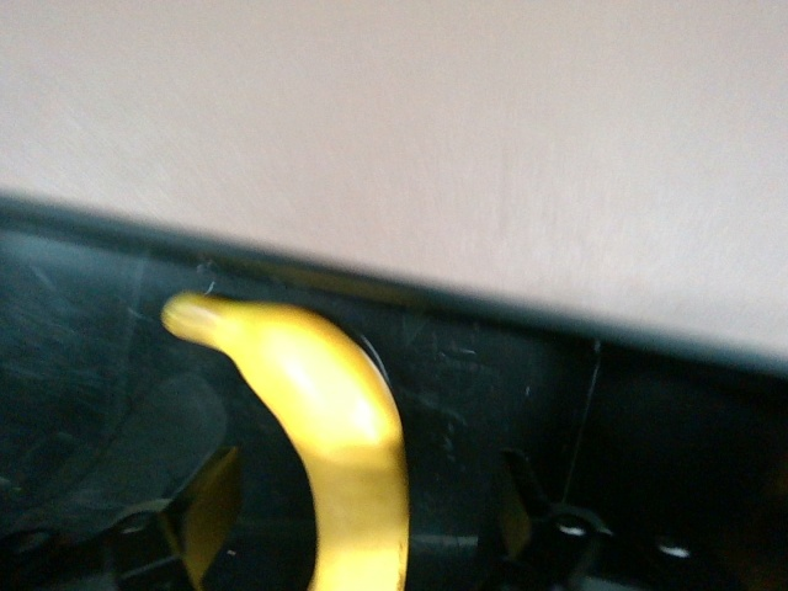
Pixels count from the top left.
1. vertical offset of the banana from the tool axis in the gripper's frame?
Up: 3.1 cm.
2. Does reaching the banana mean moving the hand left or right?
Left.
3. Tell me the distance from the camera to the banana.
15.7 cm.
